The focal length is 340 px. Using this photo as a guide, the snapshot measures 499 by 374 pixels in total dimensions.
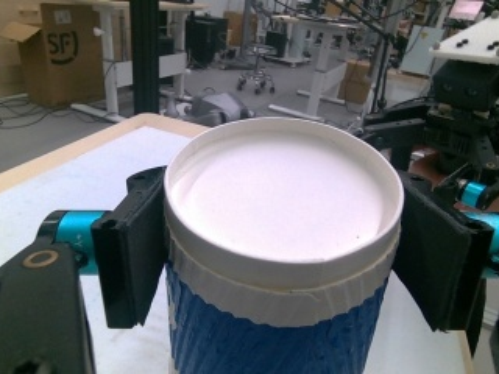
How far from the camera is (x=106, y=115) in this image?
85.64 inches

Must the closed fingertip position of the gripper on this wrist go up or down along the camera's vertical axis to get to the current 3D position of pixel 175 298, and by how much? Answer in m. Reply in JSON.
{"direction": "down", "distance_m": 0.023}

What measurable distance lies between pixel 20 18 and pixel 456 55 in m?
2.848

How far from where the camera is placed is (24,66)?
2.169 m

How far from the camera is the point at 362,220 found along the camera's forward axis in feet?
0.275

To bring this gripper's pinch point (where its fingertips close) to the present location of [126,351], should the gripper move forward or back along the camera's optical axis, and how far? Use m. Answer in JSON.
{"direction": "forward", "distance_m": 0.134}

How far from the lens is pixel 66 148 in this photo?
1.685ft

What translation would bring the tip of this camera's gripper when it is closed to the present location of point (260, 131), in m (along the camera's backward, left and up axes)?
(-0.002, 0.005, 0.025)

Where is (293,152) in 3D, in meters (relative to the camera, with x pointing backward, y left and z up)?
(-0.106, -0.014, 0.011)

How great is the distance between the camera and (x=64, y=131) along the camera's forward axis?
1972mm

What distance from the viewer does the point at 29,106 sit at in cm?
225.0

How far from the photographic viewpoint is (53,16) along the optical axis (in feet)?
6.581

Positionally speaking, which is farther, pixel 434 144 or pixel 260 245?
pixel 434 144

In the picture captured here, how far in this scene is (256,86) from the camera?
3.354 metres

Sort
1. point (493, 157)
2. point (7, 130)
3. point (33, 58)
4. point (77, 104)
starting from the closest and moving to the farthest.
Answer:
1. point (493, 157)
2. point (7, 130)
3. point (33, 58)
4. point (77, 104)

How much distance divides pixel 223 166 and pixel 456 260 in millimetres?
62

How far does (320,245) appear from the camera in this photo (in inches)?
3.07

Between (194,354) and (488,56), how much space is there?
0.259m

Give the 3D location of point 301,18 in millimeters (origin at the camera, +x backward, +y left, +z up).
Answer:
(-1393, -216, 701)

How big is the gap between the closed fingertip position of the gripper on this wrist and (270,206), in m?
0.026

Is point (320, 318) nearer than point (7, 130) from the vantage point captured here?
Yes

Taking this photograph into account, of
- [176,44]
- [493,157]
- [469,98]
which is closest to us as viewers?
[493,157]

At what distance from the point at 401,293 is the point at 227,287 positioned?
1.039ft

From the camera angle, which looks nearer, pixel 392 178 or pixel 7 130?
pixel 392 178

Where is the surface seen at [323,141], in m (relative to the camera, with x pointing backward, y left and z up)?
(-0.112, -0.024, 0.015)

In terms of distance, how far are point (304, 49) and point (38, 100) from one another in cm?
393.9

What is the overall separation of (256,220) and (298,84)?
3890 mm
